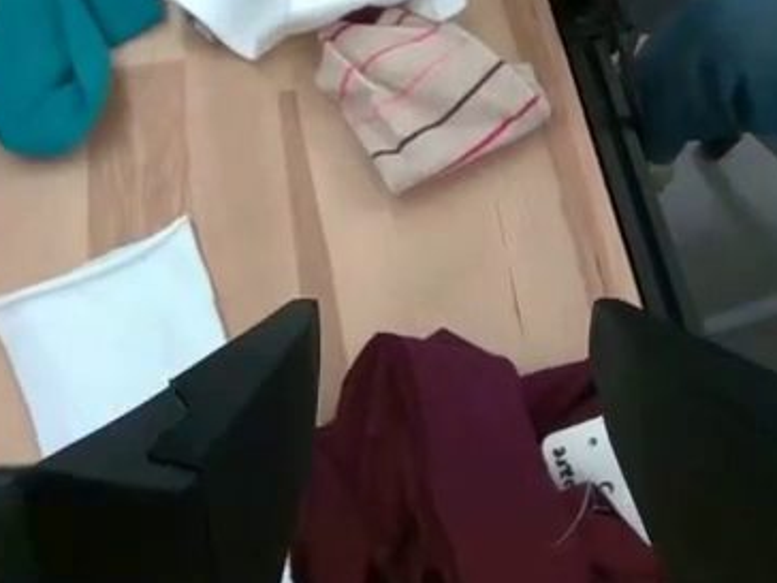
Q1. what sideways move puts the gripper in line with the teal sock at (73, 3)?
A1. 16 centimetres left.

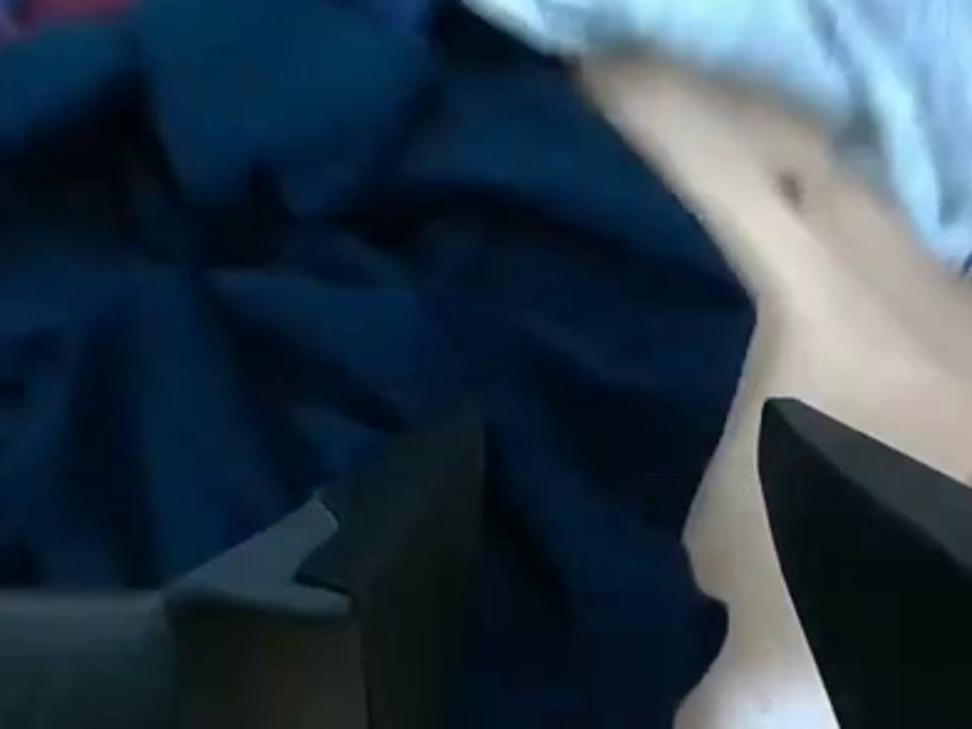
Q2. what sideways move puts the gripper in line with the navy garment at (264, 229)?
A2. 5 centimetres left.

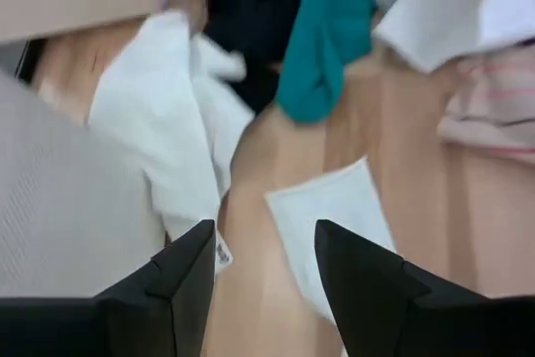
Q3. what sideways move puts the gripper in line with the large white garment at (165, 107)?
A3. 7 centimetres left.

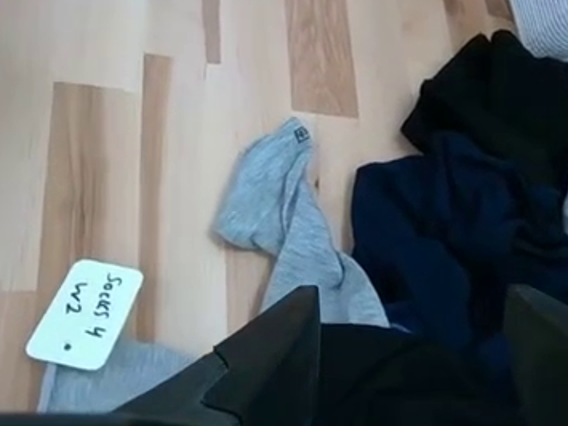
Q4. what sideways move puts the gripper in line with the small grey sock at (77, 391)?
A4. 13 centimetres left.

